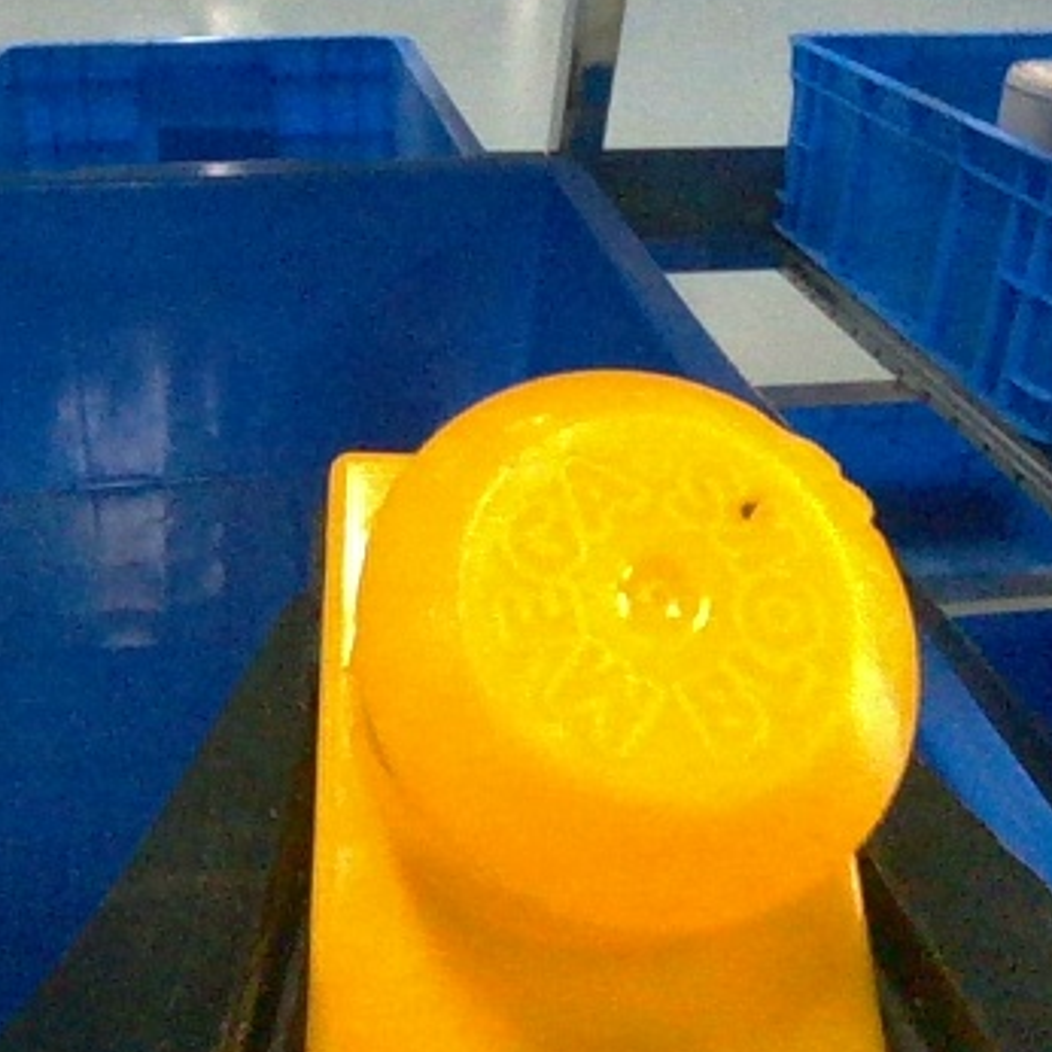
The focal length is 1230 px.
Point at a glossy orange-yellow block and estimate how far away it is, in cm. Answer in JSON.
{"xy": [615, 728], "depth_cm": 6.1}
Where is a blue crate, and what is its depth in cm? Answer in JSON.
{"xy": [326, 98], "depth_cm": 97.3}
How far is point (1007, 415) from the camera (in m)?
0.730
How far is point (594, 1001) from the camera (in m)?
0.066
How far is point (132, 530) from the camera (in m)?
0.607
